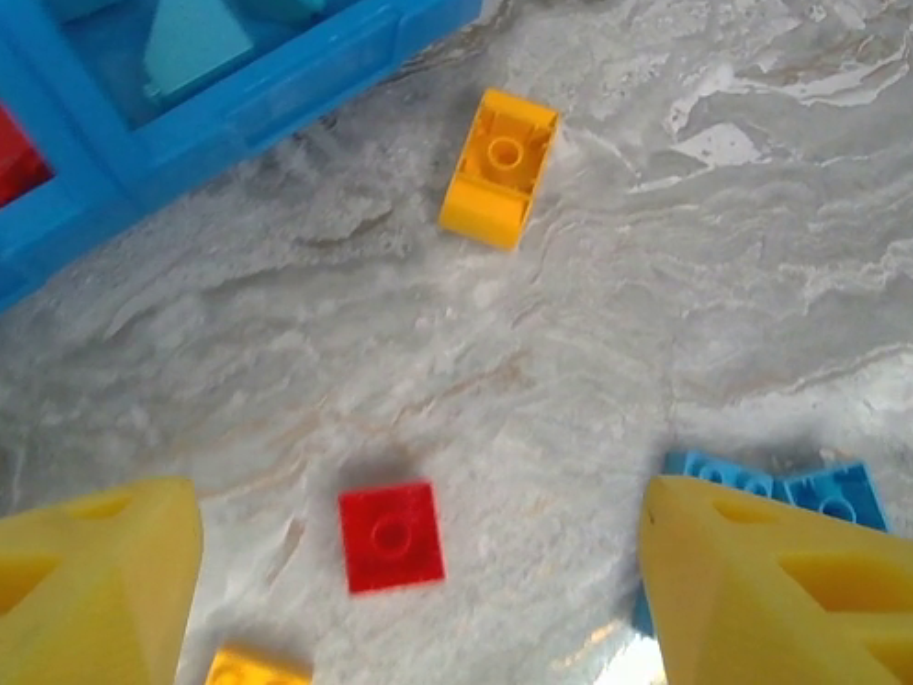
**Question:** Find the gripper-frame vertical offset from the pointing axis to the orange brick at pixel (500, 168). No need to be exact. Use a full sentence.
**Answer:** The gripper's vertical error to the orange brick at pixel (500, 168), expressed in its own frame, is 2cm down.

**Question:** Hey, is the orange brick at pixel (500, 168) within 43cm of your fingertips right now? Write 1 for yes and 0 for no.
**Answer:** 1

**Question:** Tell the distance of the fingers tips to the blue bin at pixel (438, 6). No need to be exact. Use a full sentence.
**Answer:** The distance separating the blue bin at pixel (438, 6) from the fingertips is 21cm.

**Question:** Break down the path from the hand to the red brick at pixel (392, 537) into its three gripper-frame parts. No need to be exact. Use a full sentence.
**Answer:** Relative to the jaws and in their own frame, the red brick at pixel (392, 537) is 1cm left, 12cm down and 10cm forward.

